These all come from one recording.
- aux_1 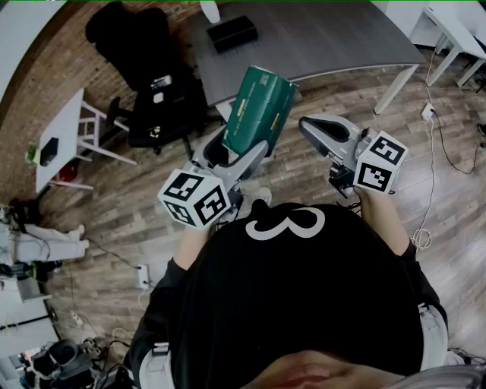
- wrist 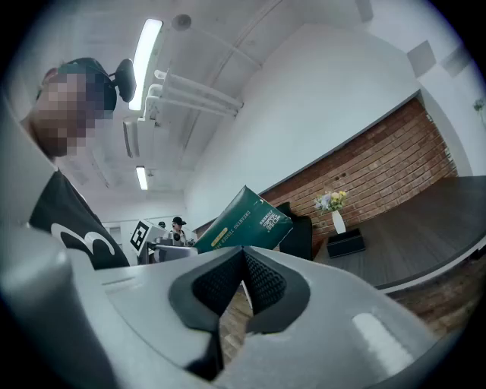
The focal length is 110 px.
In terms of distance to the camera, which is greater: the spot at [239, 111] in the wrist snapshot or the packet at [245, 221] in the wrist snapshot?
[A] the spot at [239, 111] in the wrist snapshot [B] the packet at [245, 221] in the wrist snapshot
A

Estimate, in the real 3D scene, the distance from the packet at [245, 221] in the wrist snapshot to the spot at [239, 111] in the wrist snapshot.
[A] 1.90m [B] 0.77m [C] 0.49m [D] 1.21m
A

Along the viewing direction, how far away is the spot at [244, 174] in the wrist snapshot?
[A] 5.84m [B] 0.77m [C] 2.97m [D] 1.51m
D

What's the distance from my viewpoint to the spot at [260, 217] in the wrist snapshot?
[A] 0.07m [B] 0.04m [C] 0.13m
C

